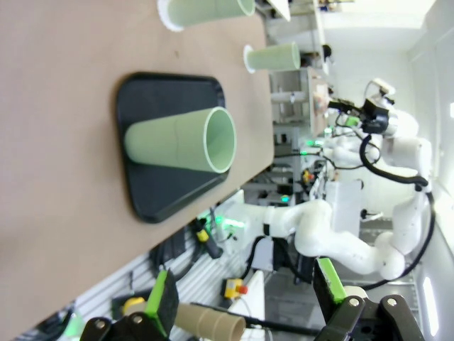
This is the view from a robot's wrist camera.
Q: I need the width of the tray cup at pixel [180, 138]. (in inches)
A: My estimate is 2.9in.
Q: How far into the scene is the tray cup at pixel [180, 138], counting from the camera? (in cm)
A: 32.0cm or so.
